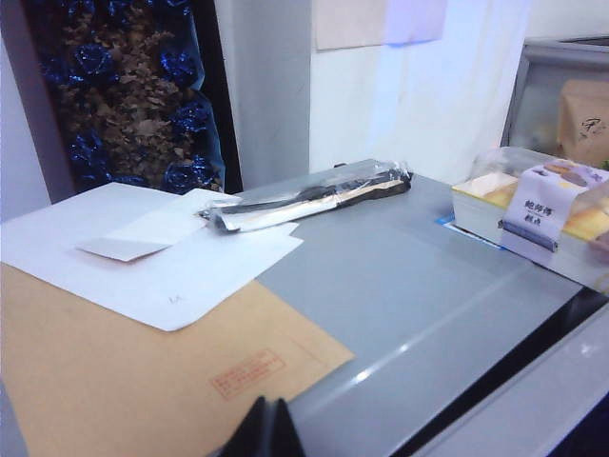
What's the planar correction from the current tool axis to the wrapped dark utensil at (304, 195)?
Move the gripper 0.1 centimeters left and 8.6 centimeters down.
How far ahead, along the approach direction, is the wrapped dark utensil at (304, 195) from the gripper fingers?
Close to 29.8 centimeters.
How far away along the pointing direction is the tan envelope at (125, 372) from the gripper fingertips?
That'd be 8.9 centimeters.
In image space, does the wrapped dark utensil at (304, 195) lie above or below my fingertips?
In the photo, the wrapped dark utensil at (304, 195) is above the fingertips.
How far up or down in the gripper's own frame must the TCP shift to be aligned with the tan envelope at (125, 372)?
The up/down move of the end effector in its own frame that lines it up with the tan envelope at (125, 372) is 8.8 centimeters down.
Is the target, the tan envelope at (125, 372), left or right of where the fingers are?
It's left for the tan envelope at (125, 372).
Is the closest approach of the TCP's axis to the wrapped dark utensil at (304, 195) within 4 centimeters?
no
